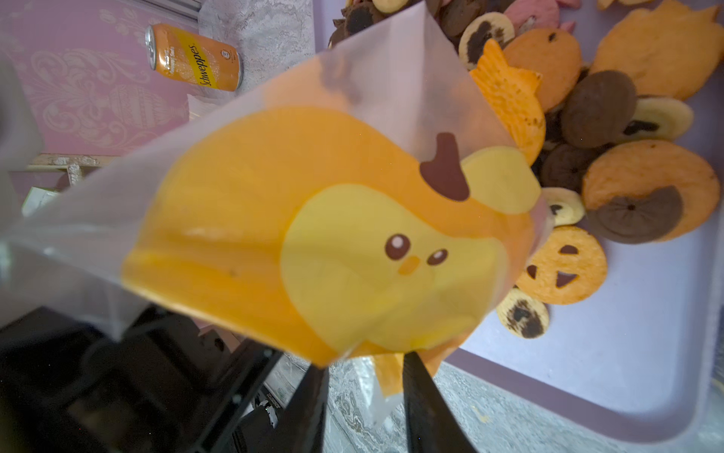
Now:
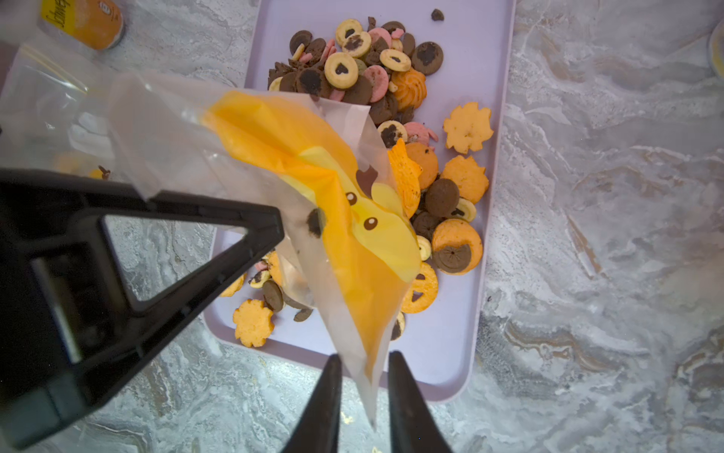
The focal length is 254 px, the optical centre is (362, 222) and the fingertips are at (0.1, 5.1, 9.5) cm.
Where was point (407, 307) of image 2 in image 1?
[548, 295]
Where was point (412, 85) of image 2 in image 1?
out of view
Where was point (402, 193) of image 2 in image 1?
[509, 129]
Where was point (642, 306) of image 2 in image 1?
out of view
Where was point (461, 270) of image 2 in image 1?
[658, 237]
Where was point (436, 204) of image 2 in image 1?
[583, 126]
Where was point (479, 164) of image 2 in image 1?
[697, 6]
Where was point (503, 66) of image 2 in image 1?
out of view
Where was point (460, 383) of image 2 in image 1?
[681, 421]
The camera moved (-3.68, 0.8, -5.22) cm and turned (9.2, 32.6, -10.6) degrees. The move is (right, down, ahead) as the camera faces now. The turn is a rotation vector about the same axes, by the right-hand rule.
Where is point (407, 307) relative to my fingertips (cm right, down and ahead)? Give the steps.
Match in image 1: (548, 295)
Lens distortion: small
With the camera's turn undone = (548, 295) rotated by (-9.2, -32.6, 10.6) degrees = (367, 341)
Disparity in x = 367 - 407 = -40 px
Pixels from centre = 367 - 362 = 5 px
Depth = (focal length * move right - pixels from centre * move ahead) / disparity = (254 * (-3.68) - 5 * (-5.22)) / (-40) = (-934.72 - (-26.1)) / (-40) = -908.62 / (-40) = 22.7 cm
Right of the camera ≈ 4.0 cm
Down from the camera ≈ 7.1 cm
From the fingertips = (right, down, depth) - fingertips = (4.0, 7.1, 22.7) - (0.1, 5.1, 9.5) = (3.9, 2.0, 13.2) cm
If I closed now, would that point be between the fingertips? no
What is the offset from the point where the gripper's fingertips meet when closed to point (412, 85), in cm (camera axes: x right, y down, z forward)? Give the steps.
Match in image 1: out of view, so can't triangulate
Depth by eye ≈ 23.9 cm
Right of the camera ≈ 4.8 cm
Down from the camera ≈ -11.9 cm
From the fingertips = (right, down, depth) - fingertips = (4.8, -11.9, 23.9) - (0.1, 5.1, 9.5) = (4.7, -17.0, 14.4) cm
If I closed now, would that point be between the fingertips? no
